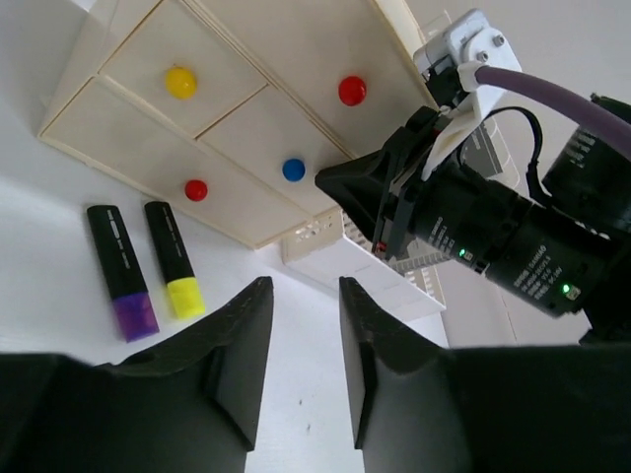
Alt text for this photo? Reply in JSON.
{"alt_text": "Wrist camera view of two markers on a white table beside a small cabinet with colored knobs and a second robot arm"}
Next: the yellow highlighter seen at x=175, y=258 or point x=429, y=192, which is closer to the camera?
Point x=429, y=192
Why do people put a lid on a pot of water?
A lid keeps heat in, so the water boils faster.
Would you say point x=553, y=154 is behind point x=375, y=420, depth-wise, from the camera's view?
Yes
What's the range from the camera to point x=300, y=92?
259 mm
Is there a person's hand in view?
No, there is no person's hand in view.
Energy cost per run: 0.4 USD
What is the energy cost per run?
The energy cost per run is 0.4 USD.
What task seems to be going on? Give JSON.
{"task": "two robot arms working at a small set of drawers, perhaps to open one and put the markers away"}
